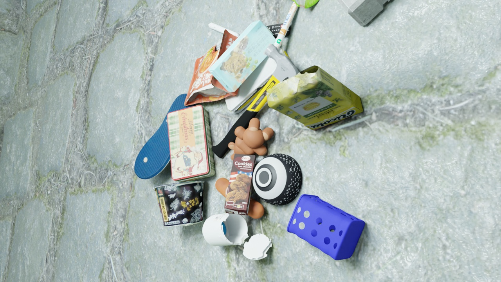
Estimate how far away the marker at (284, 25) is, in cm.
86.9
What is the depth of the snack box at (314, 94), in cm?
70.7
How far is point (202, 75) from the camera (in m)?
0.965
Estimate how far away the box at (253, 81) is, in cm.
91.4
